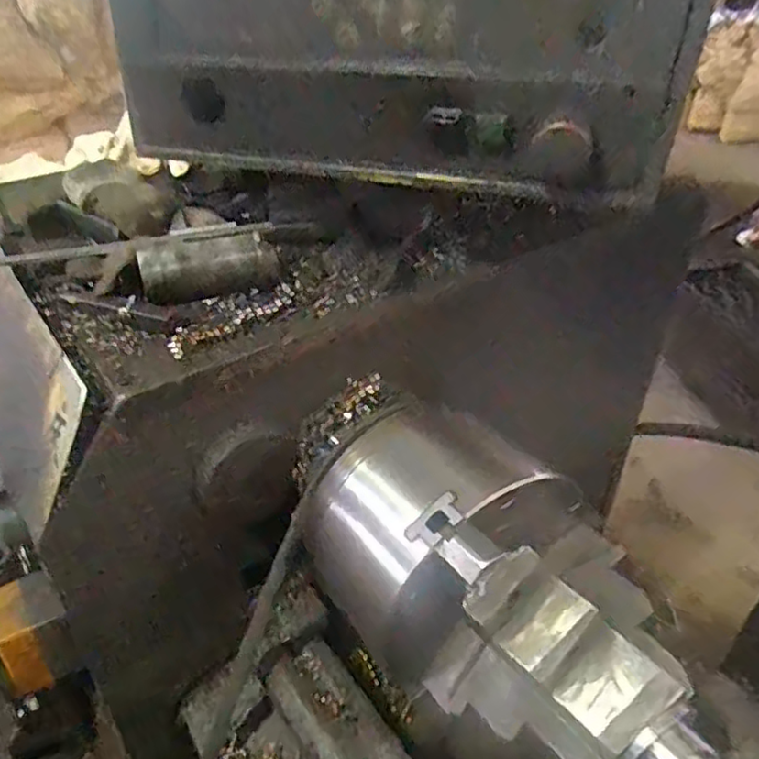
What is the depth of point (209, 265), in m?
0.556
